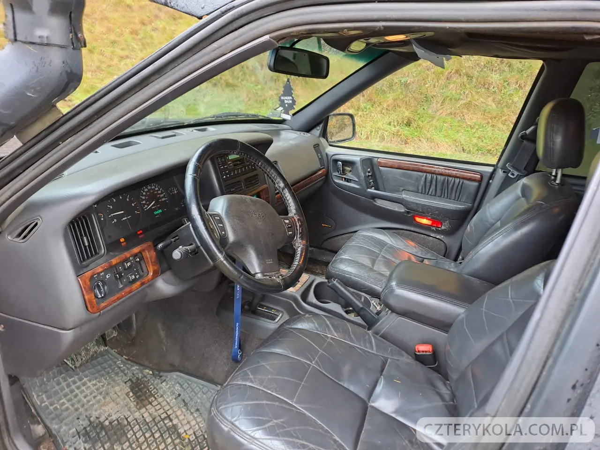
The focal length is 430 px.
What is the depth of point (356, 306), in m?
1.408
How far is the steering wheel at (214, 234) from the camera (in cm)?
104.9
